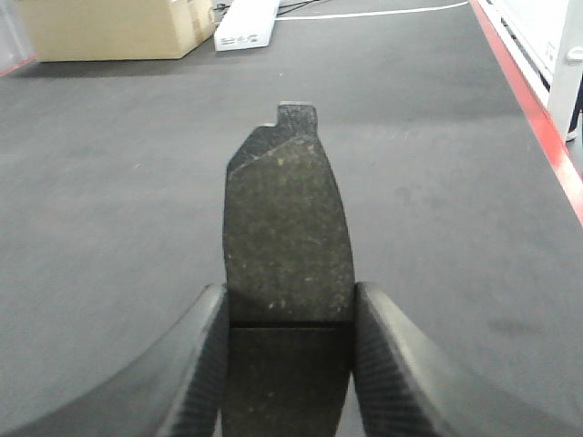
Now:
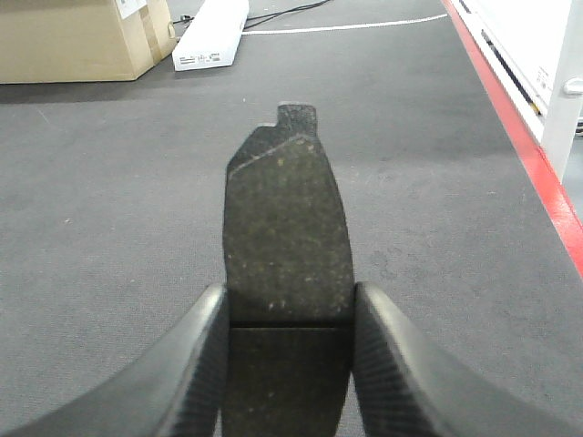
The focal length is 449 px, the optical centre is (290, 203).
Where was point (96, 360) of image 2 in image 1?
[176, 258]
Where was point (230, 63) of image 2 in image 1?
[266, 44]
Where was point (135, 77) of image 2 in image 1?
[180, 56]
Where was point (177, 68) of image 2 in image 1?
[218, 48]
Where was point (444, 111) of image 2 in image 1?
[462, 82]
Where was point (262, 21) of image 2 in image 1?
[293, 8]
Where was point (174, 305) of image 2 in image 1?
hidden
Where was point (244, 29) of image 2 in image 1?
[277, 15]
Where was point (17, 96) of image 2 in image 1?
[75, 72]
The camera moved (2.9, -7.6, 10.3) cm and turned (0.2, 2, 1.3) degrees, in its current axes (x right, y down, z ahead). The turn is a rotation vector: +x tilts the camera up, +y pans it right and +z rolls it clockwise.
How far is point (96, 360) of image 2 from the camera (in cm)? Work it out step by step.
Same point in image 1: (176, 258)
Lens distortion: small
Without the rotation = (176, 258) rotated by (-0.2, -2, -1.3) degrees = (160, 263)
Disparity in y = 263 - 360 = -97 px
Pixels from centre = 263 - 203 = 60 px
Depth = (focal length * move down - pixels from centre * move ahead) / disparity = (449 * (-7.6) - 60 * 10.3) / (-97) = (-3412.4 - 618) / (-97) = -4030.4 / (-97) = 41.6 cm
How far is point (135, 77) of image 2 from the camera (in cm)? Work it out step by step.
Same point in image 1: (180, 56)
Lens distortion: small
Without the rotation = (180, 56) rotated by (-0.2, -2, -1.3) degrees = (160, 59)
Disparity in x = 160 - 135 = 25 px
Pixels from centre = 160 - 290 = -130 px
Depth = (focal length * move right - pixels from centre * move ahead) / disparity = (449 * 2.9 - (-130) * 10.3) / 25 = (1302.1 - (-1339)) / 25 = 2641.1 / 25 = 105.6 cm
